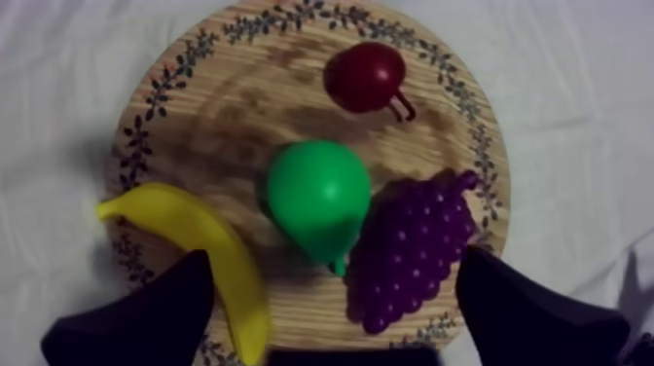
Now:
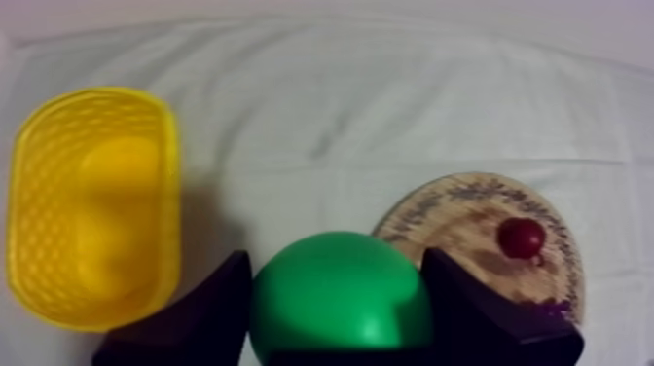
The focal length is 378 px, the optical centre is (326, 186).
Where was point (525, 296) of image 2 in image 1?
[395, 171]
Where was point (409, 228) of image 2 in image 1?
[168, 96]
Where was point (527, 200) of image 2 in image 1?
[372, 19]
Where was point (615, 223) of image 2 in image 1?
[542, 51]
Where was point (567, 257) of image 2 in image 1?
[465, 102]
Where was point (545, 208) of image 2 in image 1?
[407, 29]
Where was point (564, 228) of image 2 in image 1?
[450, 56]
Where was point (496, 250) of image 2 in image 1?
[328, 104]
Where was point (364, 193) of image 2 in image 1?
[108, 65]
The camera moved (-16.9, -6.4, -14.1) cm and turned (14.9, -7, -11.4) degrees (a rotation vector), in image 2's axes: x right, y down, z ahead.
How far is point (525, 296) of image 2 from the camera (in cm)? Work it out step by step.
Same point in image 1: (395, 171)
Lens distortion: too large to triangulate
Depth ≈ 41.9 cm
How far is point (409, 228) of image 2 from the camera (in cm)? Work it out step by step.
Same point in image 1: (168, 96)
Lens distortion: too large to triangulate
Depth ≈ 42.0 cm
